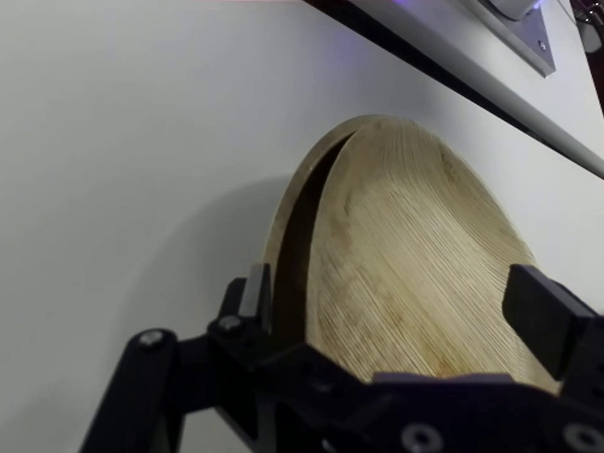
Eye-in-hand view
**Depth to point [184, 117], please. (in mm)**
approx. 240 mm

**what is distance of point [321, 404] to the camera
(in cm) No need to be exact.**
approx. 8 cm

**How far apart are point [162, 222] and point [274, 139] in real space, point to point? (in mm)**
approx. 96 mm

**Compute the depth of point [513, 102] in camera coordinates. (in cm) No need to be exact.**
approx. 49 cm

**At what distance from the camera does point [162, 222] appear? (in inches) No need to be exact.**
approx. 8 in

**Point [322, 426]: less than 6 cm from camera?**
nope

